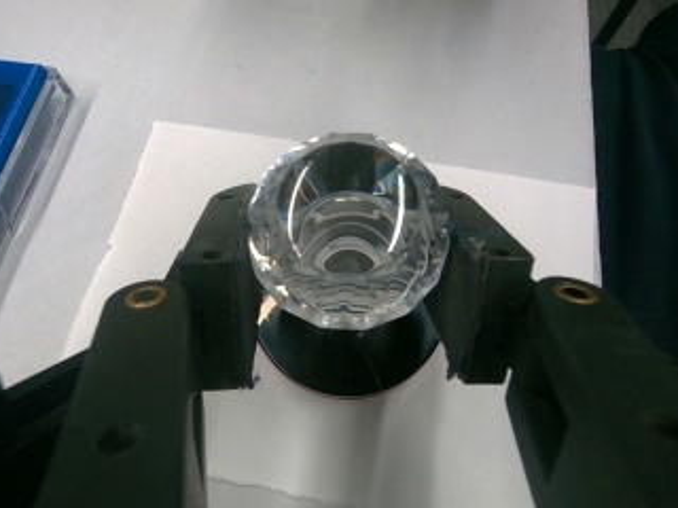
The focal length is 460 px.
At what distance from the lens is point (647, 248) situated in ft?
0.66

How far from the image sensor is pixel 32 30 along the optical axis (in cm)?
17.4

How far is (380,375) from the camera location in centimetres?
10.5

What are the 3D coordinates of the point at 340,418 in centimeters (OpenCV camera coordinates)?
(0.0, 4.5, 12.6)

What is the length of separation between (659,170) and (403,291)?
20.4 cm

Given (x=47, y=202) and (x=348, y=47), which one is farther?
(x=348, y=47)

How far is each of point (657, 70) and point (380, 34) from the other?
6.75 inches

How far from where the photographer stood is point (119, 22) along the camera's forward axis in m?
0.17

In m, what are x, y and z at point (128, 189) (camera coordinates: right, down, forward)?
(-0.070, -0.022, 0.150)

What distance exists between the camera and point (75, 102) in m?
0.16

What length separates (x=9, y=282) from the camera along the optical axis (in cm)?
13.8

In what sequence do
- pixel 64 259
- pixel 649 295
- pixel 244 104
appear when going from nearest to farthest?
pixel 64 259, pixel 244 104, pixel 649 295

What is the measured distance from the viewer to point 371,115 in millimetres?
160

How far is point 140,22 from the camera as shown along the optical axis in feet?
0.57

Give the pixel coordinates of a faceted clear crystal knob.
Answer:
[348, 225]

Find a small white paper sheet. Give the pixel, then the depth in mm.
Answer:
[185,178], 151 mm

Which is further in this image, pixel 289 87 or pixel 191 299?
pixel 289 87

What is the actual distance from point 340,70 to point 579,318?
0.425 ft
